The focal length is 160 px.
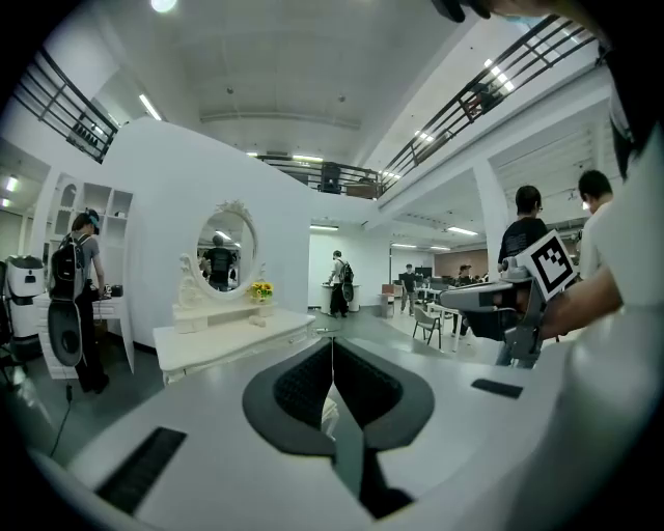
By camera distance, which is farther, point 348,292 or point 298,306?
point 348,292

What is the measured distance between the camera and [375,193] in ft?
12.341

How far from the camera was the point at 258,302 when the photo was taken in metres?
1.049

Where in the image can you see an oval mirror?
[226,250]

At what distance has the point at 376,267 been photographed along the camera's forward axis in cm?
485.9

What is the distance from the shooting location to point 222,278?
95.2 centimetres

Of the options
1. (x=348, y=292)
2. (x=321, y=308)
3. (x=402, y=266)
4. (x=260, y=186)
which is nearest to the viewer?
(x=260, y=186)

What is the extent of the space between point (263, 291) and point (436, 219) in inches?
187.88

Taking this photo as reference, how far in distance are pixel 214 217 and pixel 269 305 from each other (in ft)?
2.398

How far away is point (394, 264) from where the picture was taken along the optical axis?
5156 millimetres

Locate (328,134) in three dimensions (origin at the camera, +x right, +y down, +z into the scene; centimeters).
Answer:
(-13.5, -457.0, 461.7)

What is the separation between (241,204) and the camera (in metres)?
0.998

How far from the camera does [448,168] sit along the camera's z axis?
5.372 ft

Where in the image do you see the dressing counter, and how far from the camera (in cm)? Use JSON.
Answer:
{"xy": [233, 337], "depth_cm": 67.9}

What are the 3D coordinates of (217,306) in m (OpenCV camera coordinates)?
(-0.741, 0.279, 0.862)

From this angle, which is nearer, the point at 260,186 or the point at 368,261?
the point at 260,186

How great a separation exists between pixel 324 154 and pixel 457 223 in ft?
17.946

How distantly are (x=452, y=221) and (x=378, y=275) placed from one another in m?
2.832

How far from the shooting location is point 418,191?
2.339m
